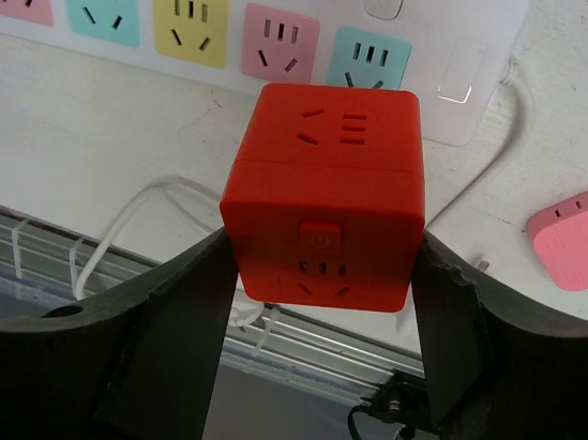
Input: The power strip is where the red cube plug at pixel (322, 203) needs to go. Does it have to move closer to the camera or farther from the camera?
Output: farther
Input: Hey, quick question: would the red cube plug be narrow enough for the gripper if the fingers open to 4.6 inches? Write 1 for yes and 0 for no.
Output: 1
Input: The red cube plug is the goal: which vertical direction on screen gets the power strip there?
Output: down
